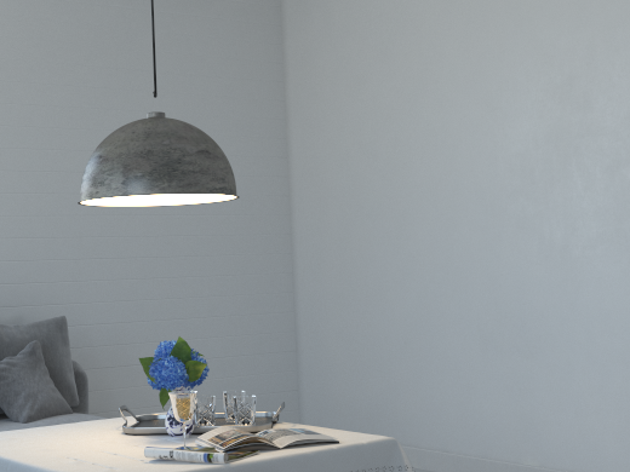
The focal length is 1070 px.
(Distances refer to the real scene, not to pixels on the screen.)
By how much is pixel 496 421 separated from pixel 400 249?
132cm

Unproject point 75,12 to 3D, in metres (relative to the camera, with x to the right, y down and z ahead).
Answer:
(-1.64, -1.54, 7.24)

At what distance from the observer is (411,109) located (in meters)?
7.17

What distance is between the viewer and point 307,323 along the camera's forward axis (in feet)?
26.6

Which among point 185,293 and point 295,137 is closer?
point 185,293

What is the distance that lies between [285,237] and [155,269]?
1.16m

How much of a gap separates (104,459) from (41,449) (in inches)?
13.2

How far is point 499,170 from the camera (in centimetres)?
658

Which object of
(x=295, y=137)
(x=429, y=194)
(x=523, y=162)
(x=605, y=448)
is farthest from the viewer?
(x=295, y=137)

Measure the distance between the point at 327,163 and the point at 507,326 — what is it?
2.00m

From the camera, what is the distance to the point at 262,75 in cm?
818

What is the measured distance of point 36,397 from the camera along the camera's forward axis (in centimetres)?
603

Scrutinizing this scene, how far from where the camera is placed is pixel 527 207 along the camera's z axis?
641 cm

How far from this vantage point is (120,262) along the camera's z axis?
7.35 meters

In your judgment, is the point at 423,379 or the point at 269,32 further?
the point at 269,32

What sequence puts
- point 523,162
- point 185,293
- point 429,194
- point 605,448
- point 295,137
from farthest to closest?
1. point 295,137
2. point 185,293
3. point 429,194
4. point 523,162
5. point 605,448

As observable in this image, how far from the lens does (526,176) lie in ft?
21.0

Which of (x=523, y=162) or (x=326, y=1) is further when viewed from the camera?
(x=326, y=1)

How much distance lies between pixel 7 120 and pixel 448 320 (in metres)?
3.13

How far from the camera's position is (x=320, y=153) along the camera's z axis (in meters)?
7.95

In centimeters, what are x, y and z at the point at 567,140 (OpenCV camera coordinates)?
(142, -54, 617)

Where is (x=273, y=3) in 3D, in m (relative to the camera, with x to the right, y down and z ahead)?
(-0.32, -1.81, 8.28)

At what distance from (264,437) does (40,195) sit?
12.3ft
